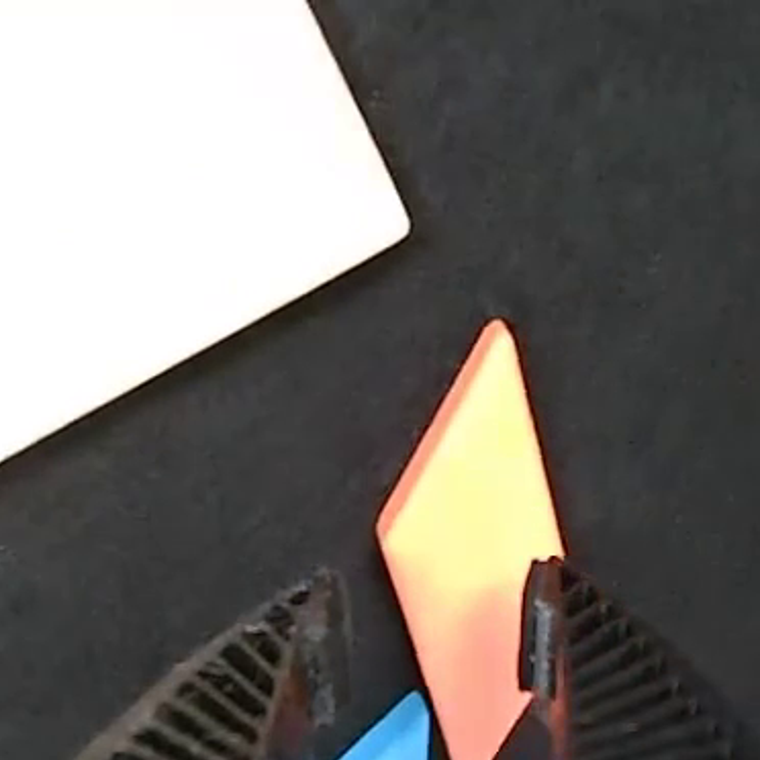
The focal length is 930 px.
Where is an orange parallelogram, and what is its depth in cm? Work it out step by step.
Position in the image: (466, 519)
Edges: (394, 577), (561, 539)
Size in the image = √((561 − 394)² + (577 − 539)²) = 171 px
True size ≈ 2.6 cm
Depth = focal length × true size ÷ size in the image = 930 × 2.6 ÷ 171 = 14.1 cm
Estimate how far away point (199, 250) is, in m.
0.123
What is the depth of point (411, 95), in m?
0.122
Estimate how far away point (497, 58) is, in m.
0.123
